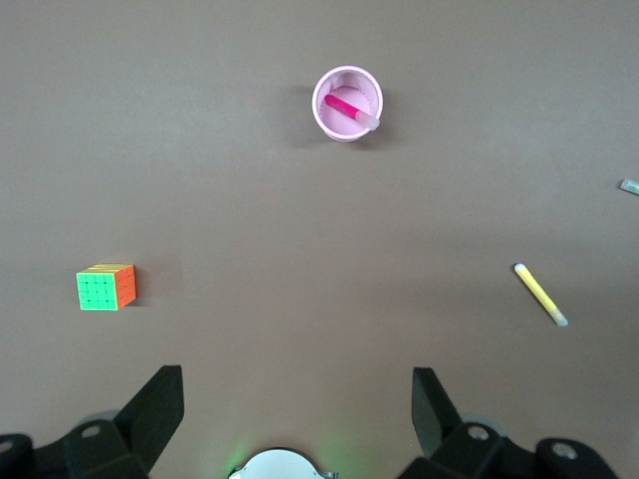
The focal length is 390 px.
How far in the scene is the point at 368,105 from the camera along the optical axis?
0.59 meters

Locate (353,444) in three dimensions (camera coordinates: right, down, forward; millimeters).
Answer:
(61, 370, 693)

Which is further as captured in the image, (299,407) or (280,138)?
(299,407)

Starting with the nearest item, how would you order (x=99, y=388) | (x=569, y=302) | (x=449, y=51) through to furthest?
1. (x=449, y=51)
2. (x=569, y=302)
3. (x=99, y=388)

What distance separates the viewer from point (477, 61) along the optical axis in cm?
57.5

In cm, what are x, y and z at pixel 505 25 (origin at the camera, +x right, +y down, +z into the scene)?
(27.2, -31.2, 56.5)

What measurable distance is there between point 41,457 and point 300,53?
0.59 m

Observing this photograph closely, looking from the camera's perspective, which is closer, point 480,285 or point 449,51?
point 449,51

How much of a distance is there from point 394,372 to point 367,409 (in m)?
0.09

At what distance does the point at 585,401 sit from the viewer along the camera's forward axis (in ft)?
2.17

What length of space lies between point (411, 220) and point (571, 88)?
0.999ft

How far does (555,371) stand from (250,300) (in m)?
0.53

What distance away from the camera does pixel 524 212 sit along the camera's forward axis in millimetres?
611

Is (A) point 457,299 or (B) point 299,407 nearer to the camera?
(A) point 457,299

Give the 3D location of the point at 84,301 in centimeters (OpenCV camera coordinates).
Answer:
(-36.5, 9.7, 60.3)

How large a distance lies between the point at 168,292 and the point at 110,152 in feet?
0.80

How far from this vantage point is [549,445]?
0.10m

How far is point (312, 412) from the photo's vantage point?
68.5 centimetres

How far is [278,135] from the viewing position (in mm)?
604

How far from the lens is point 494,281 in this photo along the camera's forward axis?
24.88 inches

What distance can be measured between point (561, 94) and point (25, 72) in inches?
32.10

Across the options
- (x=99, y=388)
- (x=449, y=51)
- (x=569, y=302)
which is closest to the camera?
(x=449, y=51)

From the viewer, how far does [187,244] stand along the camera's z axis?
64.0 centimetres
